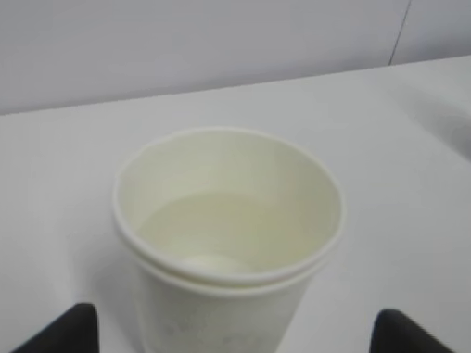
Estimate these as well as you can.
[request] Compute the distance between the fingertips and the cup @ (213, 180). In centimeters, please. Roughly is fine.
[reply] ~7 centimetres
